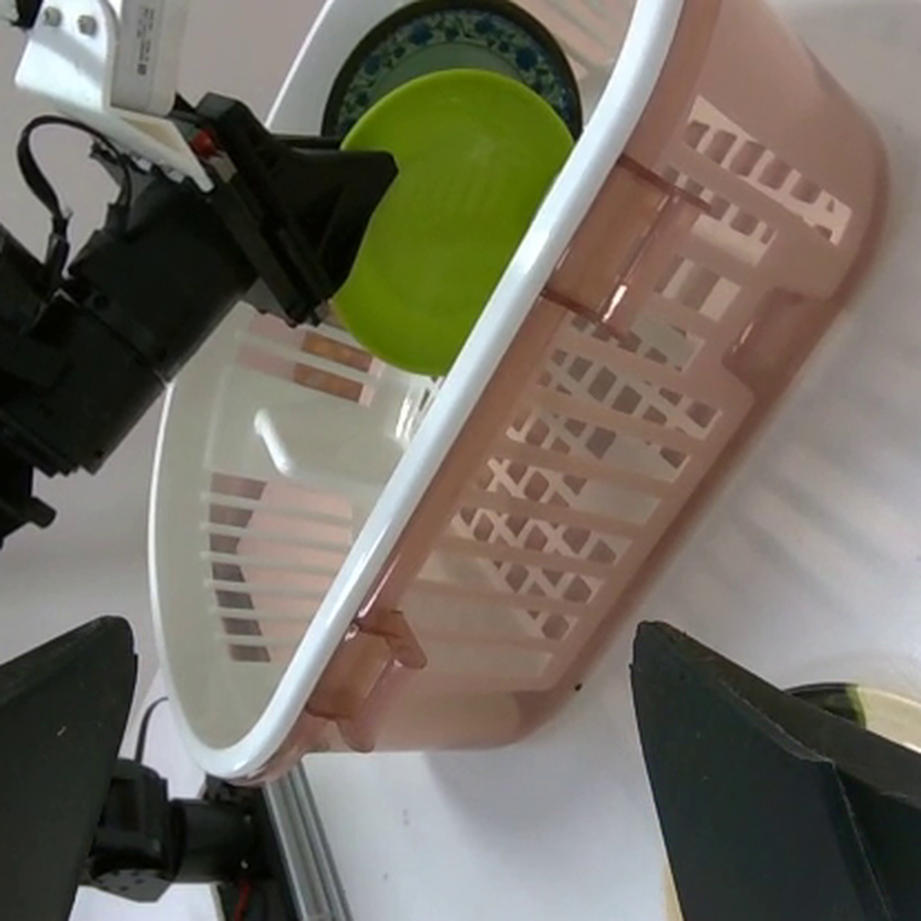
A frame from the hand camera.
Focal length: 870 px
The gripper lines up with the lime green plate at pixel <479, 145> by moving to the right.
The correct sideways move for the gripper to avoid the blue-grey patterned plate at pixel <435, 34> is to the left.
